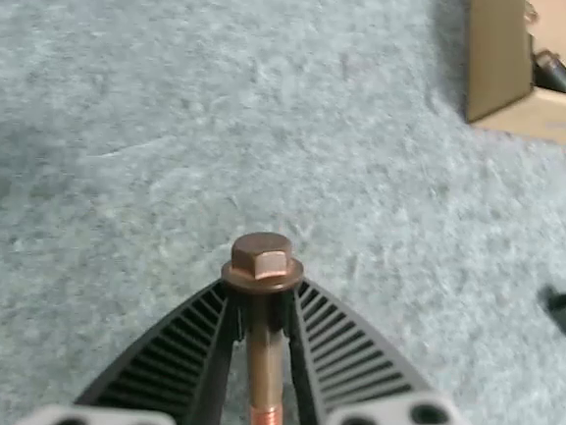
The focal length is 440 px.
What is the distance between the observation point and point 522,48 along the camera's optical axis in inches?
9.91

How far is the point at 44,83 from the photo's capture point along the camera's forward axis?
0.227m

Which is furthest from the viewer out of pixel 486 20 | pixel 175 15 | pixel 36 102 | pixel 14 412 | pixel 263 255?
pixel 486 20

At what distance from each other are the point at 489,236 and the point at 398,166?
7.4 cm

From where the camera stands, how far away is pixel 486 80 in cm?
27.9

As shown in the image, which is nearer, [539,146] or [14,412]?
[14,412]

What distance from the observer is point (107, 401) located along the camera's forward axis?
0.083 metres

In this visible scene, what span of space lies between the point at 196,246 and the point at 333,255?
3.03 inches

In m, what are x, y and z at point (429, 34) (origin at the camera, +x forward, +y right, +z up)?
(0.295, 0.097, 0.117)

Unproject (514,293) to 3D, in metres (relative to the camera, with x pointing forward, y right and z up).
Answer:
(0.280, 0.145, -0.051)

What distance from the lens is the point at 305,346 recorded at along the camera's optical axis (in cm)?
9.4

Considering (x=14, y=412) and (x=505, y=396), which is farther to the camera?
(x=505, y=396)

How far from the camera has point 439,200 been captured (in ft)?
0.909

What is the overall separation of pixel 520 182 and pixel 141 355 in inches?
10.99

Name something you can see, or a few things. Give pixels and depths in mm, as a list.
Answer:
- bolt (262, 259): 116 mm

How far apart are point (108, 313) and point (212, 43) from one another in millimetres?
157

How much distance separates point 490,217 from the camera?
0.285 meters

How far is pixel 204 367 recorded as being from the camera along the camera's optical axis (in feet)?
0.307
